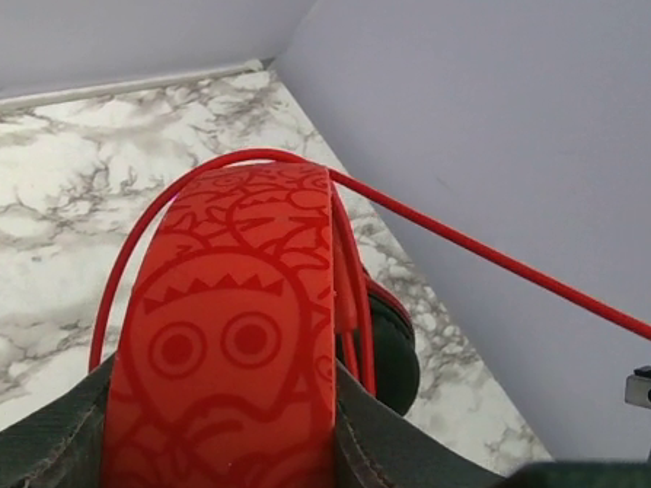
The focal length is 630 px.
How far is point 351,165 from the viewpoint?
0.832 m

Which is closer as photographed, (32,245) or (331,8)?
(32,245)

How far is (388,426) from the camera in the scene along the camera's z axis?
0.095 metres

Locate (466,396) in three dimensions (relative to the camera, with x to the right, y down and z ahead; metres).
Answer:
(0.154, 0.169, 0.708)

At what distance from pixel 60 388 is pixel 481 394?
18.71 inches

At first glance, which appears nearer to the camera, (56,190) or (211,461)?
(211,461)

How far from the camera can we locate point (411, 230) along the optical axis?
0.789m

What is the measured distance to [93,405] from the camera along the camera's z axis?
0.325 feet

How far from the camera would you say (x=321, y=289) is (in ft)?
0.349

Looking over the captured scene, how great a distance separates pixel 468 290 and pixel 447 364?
0.109 m

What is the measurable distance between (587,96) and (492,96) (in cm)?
9.4

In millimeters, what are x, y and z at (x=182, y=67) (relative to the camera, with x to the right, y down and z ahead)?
(-160, -195, 697)

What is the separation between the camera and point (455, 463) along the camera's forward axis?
8.1 centimetres

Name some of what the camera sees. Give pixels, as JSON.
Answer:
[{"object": "band", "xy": [222, 300]}]

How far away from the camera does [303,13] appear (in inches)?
31.15

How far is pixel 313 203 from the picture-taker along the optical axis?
12.1 centimetres

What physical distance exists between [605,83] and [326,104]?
32.1 cm

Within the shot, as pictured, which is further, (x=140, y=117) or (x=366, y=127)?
(x=366, y=127)
